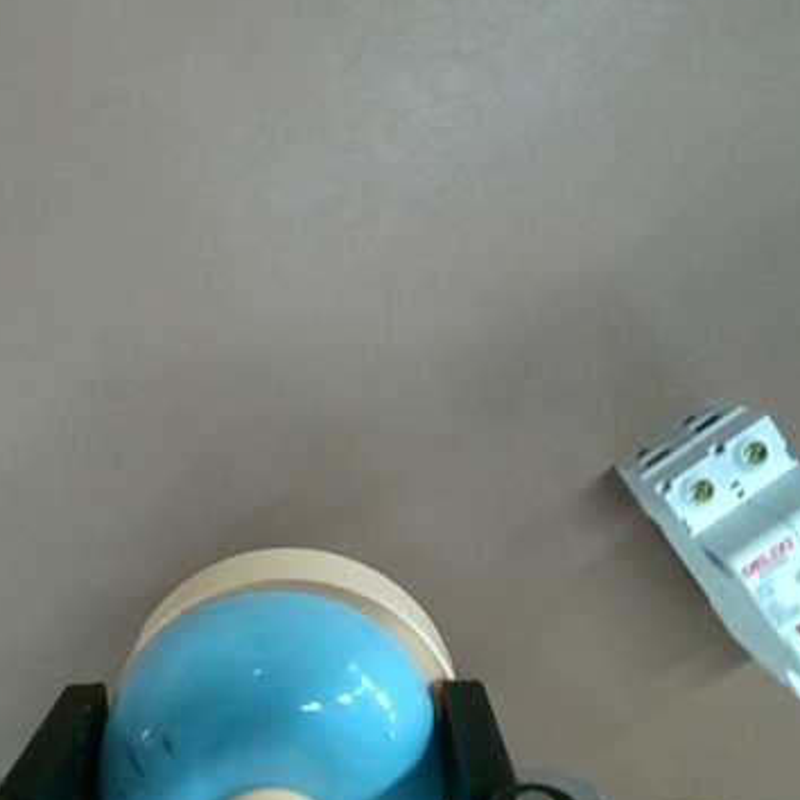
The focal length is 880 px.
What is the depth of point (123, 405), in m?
0.275
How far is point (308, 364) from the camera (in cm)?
27.4
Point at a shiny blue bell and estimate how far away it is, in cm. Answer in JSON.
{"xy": [270, 774], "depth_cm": 12.2}
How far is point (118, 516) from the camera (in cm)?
28.0
